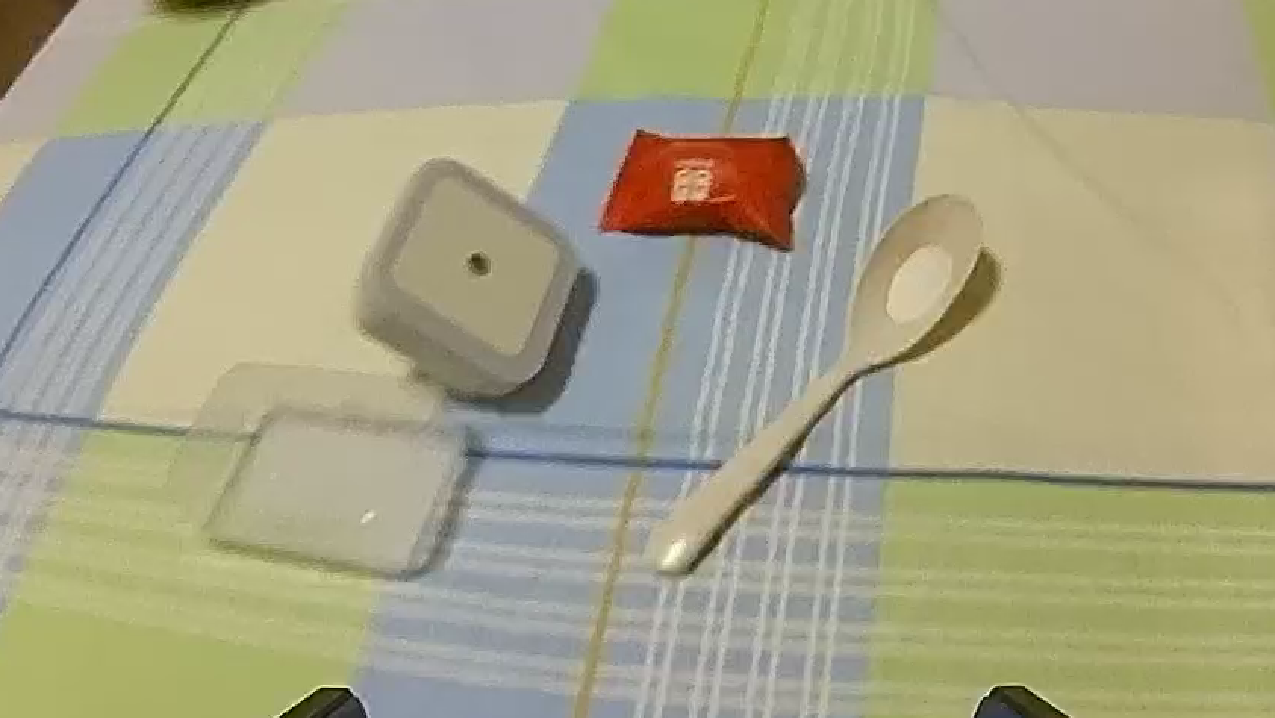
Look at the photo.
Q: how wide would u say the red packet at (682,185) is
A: 0.035 m
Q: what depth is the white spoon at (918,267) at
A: 0.367 m
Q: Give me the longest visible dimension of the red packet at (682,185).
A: 0.067 m
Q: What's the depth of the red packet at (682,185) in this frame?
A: 0.396 m
